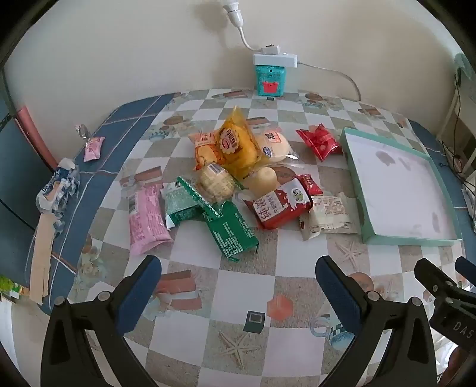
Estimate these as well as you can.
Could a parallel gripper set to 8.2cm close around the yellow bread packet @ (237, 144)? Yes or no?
yes
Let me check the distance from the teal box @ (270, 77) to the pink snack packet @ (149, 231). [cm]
44.8
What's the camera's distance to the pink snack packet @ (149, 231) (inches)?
8.2
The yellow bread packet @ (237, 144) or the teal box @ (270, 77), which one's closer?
yellow bread packet
